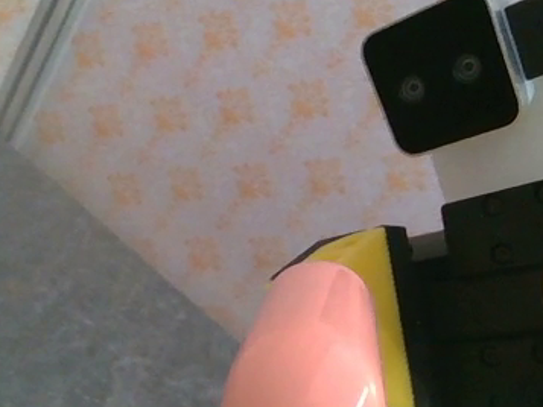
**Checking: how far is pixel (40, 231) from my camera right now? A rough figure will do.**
Close to 69 centimetres.

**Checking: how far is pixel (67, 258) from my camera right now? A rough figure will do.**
Close to 68 centimetres.

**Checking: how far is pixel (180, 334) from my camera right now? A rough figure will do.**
Close to 68 centimetres.

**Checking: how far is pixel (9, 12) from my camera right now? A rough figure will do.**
Close to 77 centimetres.

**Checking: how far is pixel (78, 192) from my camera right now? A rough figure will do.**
Close to 85 centimetres.

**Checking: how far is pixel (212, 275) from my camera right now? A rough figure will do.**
Close to 80 centimetres.

